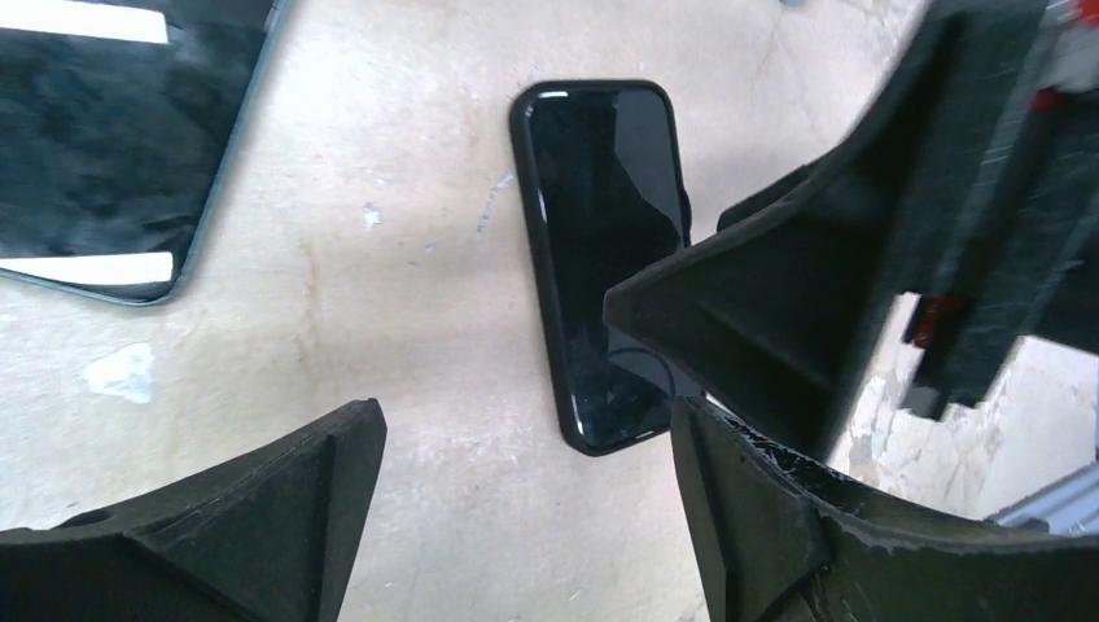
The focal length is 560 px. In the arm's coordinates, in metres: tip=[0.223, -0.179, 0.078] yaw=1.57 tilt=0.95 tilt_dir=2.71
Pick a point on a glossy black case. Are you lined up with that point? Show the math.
Glossy black case: pixel (570, 84)
Going straight down, the gripper lands at: (443, 383)
Error right in the image ≈ 0.046 m
Error up in the image ≈ 0.116 m
Image right, in the arm's axes = (cos(yaw), sin(yaw)) = (cos(1.57), sin(1.57)) = (0.001, 1.000)
Image up, in the arm's axes = (-sin(yaw), cos(yaw)) = (-1.000, 0.001)
Move = error right * image right + error up * image up = 0.046 * (0.001, 1.000) + 0.116 * (-1.000, 0.001) = (-0.116, 0.046) m
Target = tip + move = (0.223, -0.179) + (-0.116, 0.046) = (0.107, -0.133) m
Distance to move = sqrt((-0.116)^2 + 0.046^2) = 0.125 m
Lined up (within 0.02 m)? 0.125 >= 0.02, so no
